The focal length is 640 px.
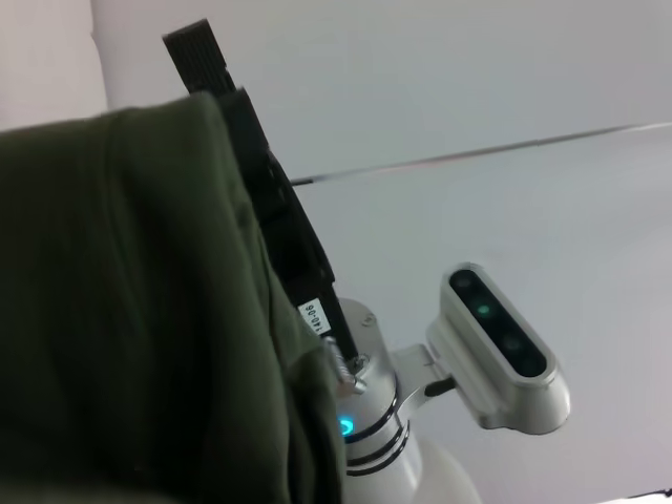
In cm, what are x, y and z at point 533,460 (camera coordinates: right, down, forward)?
(18.7, 18.7, 58.9)

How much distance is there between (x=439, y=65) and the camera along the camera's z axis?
2.022 feet

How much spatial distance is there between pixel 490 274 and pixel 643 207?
157 mm

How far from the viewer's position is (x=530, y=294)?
0.60 metres

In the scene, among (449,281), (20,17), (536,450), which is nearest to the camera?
(449,281)

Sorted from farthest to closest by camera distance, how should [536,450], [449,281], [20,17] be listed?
[536,450], [20,17], [449,281]

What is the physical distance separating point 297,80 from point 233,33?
0.253 ft

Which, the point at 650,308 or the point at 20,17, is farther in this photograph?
the point at 650,308

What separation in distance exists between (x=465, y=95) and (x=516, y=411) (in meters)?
0.45

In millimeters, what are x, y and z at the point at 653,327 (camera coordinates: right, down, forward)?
(301, 66, 598)

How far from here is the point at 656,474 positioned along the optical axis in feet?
1.94

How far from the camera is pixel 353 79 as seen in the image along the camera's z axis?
2.016 feet

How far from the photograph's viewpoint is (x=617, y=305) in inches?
23.60

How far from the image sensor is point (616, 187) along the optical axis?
608 mm

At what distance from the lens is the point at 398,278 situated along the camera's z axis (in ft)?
1.96

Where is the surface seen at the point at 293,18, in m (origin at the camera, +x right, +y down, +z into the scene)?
(-0.034, -0.229, 0.621)

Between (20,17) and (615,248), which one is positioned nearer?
(20,17)

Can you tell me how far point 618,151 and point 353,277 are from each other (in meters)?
0.28

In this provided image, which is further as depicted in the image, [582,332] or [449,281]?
[582,332]

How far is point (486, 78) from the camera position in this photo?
61.5cm

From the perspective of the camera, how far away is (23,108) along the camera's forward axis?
1.300 ft

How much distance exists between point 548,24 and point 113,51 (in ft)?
1.37

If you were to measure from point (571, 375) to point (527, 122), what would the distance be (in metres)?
0.24
